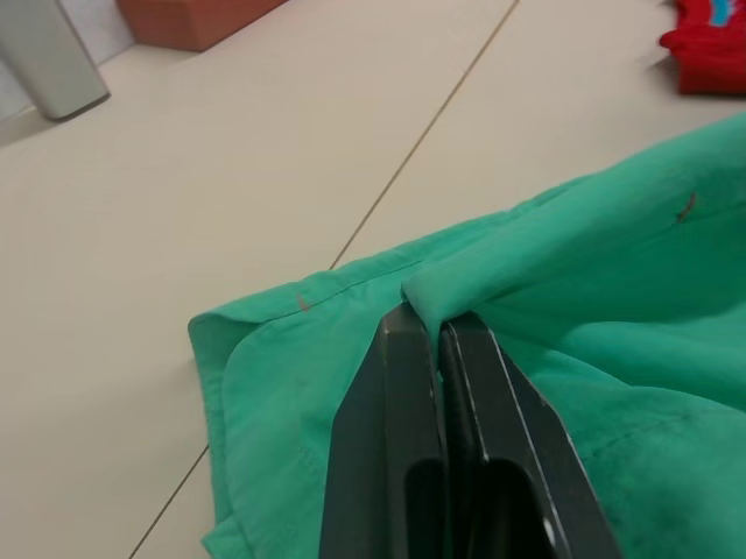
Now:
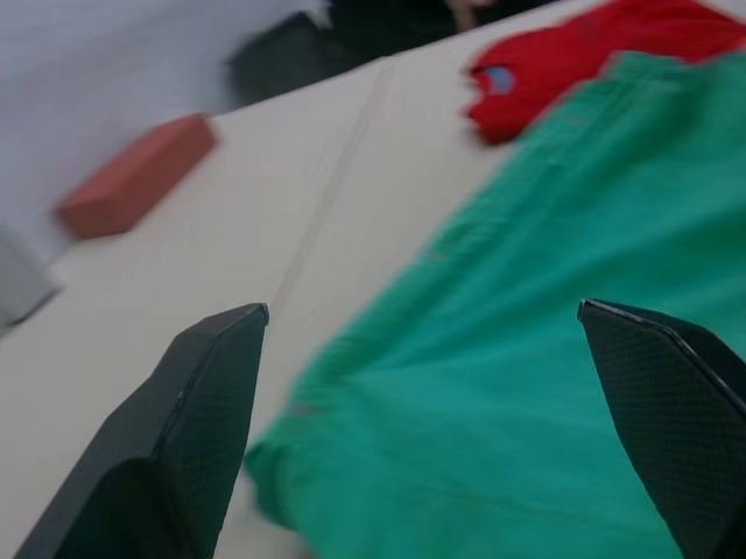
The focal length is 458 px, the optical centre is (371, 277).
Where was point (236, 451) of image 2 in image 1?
on the gripper
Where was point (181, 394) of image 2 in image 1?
on the gripper
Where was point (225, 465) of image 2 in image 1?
on the gripper
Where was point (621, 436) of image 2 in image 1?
on the gripper
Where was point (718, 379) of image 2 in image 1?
on the gripper
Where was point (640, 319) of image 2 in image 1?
on the gripper
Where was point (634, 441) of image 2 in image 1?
on the gripper
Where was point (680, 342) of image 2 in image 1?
on the gripper
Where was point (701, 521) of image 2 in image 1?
on the gripper
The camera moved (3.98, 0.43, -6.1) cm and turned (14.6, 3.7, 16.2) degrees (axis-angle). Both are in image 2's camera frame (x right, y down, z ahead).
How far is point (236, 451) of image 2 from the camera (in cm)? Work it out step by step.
Match in image 1: it moves with the camera, so can't triangulate
Depth ≈ 7.9 cm
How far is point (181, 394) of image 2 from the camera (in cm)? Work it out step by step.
Match in image 1: it moves with the camera, so can't triangulate
Depth ≈ 6.4 cm
